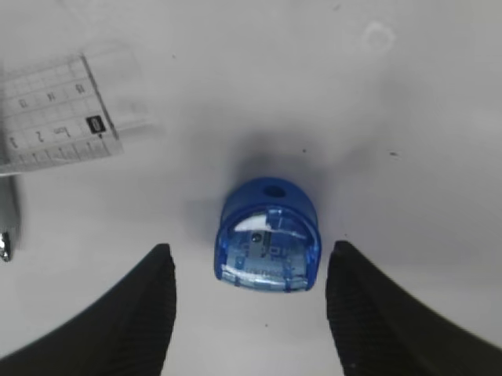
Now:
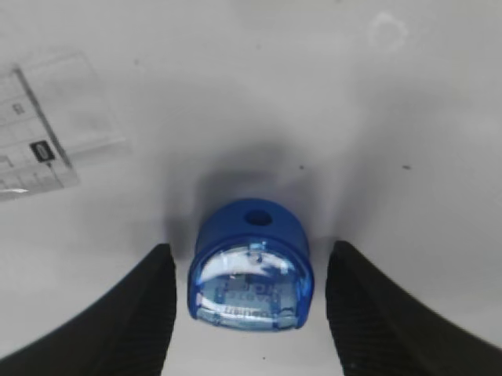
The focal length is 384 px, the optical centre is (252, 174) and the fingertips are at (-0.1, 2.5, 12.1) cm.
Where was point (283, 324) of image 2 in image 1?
[294, 286]
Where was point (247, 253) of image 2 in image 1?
[266, 219]
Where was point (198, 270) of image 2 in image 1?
[224, 234]
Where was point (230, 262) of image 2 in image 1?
[251, 227]
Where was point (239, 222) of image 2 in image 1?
[259, 194]
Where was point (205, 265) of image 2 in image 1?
[230, 230]
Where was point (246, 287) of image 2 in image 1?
[264, 250]
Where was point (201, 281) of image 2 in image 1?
[227, 244]
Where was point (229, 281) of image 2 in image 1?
[249, 245]
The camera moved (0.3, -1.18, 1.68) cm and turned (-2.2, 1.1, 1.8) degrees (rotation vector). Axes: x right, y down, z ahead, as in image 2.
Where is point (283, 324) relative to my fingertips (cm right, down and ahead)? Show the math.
In image 1: (294, 286)
Lens distortion: small
Without the rotation = (294, 286) rotated by (2.2, -1.1, -1.8) degrees = (289, 269)
Disparity in y = 269 - 324 = -55 px
Pixels from centre = 269 - 174 = 95 px
Depth = (focal length * move down - pixels from centre * move ahead) / disparity = (384 * (-1.18) - 95 * 1.68) / (-55) = (-453.12 - 159.6) / (-55) = -612.72 / (-55) = 11.1 cm
Right of the camera = (x - centre x) * depth / focal length = (283 - 252) * 11.1 / 384 = 0.9 cm
Down from the camera = (y - centre y) * depth / focal length = (324 - 174) * 11.1 / 384 = 4.3 cm
Offset = (right, down, depth) - fingertips = (0.9, 4.3, 11.1) - (-0.1, 2.5, 12.1) = (1.0, 1.8, -1.0) cm
Between the fingers? maybe
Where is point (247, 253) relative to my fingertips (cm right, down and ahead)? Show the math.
In image 1: (266, 219)
Lens distortion: small
Without the rotation = (266, 219) rotated by (2.2, -1.1, -1.8) degrees = (260, 204)
Disparity in y = 204 - 253 = -49 px
Pixels from centre = 204 - 174 = 30 px
Depth = (focal length * move down - pixels from centre * move ahead) / disparity = (384 * (-1.18) - 30 * 1.68) / (-49) = (-453.12 - 50.4) / (-49) = -503.52 / (-49) = 10.3 cm
Right of the camera = (x - centre x) * depth / focal length = (247 - 252) * 10.3 / 384 = -0.1 cm
Down from the camera = (y - centre y) * depth / focal length = (253 - 174) * 10.3 / 384 = 2.1 cm
Offset = (right, down, depth) - fingertips = (-0.1, 2.1, 10.3) - (-0.1, 2.5, 12.1) = (0.0, -0.4, -1.8) cm
Between the fingers? maybe
